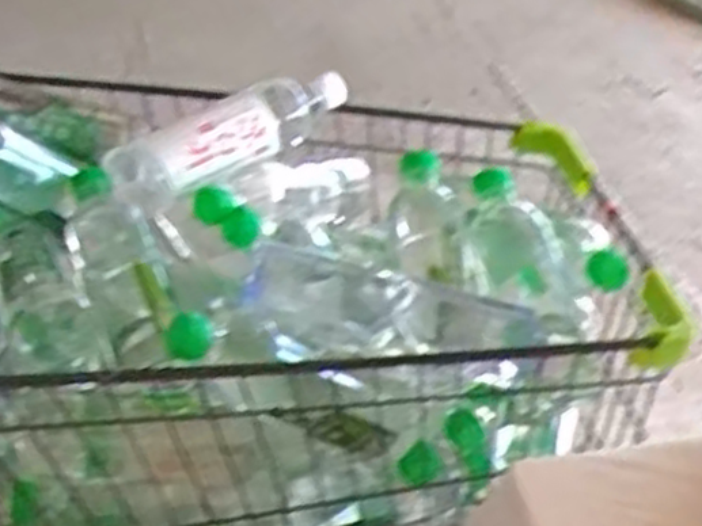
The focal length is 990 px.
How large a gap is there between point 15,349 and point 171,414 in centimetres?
18.6

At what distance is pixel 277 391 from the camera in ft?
2.13

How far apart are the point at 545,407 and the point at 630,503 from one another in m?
0.14

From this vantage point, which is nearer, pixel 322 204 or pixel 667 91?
pixel 322 204

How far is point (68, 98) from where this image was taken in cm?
89.0

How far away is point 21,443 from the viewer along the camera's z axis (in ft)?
2.00

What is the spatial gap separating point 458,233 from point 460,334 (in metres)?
0.08

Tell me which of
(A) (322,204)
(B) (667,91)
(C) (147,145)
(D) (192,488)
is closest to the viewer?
(D) (192,488)

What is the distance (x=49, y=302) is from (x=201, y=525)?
0.20 metres

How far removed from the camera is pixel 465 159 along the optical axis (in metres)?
0.93

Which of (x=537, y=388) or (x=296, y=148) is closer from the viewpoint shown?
(x=537, y=388)

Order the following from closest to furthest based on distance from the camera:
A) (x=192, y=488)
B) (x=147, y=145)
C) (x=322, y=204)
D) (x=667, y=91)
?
(x=192, y=488), (x=147, y=145), (x=322, y=204), (x=667, y=91)

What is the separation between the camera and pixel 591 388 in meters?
0.72

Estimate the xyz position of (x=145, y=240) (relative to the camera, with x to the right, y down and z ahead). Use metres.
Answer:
(-0.154, -0.017, 0.742)

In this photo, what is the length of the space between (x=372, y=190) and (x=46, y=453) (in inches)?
15.81

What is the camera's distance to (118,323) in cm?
80.1

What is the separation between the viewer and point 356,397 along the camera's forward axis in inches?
27.27

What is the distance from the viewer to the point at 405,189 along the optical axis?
2.673 feet

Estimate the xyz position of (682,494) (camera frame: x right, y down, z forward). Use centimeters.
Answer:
(20.2, 14.1, 61.5)

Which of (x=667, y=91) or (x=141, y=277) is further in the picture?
(x=667, y=91)

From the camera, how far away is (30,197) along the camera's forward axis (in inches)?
32.67

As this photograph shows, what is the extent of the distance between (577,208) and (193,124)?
0.35 meters

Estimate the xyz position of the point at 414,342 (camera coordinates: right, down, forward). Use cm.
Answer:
(4.6, 5.7, 71.8)
